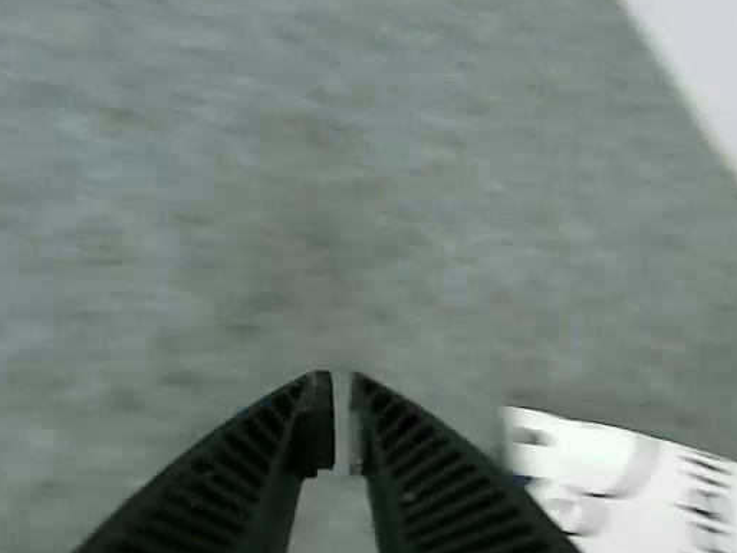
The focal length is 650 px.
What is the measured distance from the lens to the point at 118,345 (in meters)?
0.266

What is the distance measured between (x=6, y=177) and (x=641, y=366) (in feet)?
1.060

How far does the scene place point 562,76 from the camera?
42.6 cm

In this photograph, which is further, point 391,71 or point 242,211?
point 391,71

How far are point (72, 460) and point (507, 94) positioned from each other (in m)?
0.311

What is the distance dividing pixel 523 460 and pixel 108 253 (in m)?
0.203

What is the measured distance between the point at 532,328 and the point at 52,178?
0.784 ft

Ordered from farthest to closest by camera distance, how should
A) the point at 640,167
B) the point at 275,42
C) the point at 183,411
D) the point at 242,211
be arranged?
the point at 640,167
the point at 275,42
the point at 242,211
the point at 183,411

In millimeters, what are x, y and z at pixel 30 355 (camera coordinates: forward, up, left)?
(254, -31, 132)

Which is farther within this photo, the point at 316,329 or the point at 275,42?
the point at 275,42

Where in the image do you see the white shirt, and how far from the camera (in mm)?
(648, 493), 300 mm

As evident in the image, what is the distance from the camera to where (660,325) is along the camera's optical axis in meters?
0.371

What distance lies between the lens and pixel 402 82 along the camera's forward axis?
1.241 ft

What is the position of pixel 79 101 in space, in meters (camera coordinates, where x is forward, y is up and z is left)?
(0.303, 0.081, 0.134)

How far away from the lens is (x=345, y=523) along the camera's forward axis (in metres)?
0.266

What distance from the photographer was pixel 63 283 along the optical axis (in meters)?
0.268

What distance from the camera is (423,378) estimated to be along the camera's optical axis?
0.306 metres

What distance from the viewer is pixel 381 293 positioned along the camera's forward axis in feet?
1.039
